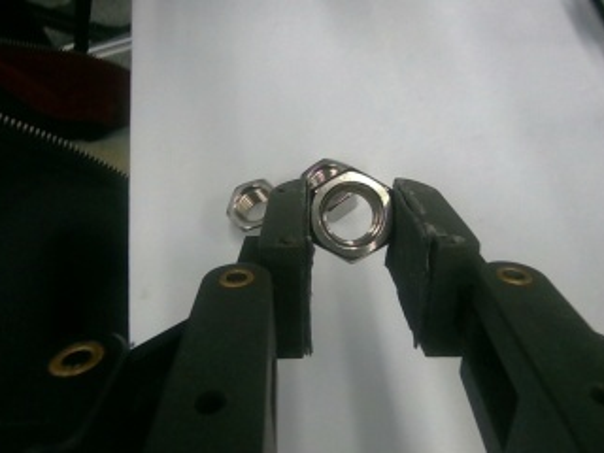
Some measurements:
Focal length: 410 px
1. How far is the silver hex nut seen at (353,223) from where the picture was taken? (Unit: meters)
0.161
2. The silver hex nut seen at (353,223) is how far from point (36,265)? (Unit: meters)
0.136
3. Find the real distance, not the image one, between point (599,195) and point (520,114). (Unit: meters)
0.044
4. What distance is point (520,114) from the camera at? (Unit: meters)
0.164
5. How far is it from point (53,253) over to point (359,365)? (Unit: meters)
0.141
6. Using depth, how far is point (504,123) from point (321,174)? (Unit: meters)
0.078
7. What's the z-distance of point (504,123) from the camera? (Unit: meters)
0.164
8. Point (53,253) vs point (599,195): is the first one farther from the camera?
Yes.
